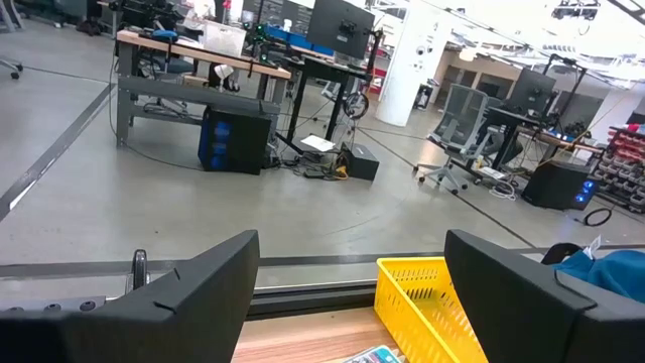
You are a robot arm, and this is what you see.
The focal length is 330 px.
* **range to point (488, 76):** 5.02 meters
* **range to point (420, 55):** 4.68 meters
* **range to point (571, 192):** 3.57 meters
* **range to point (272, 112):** 2.42 meters
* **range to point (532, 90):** 3.45 meters
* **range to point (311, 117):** 3.69 meters
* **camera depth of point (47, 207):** 1.61 meters
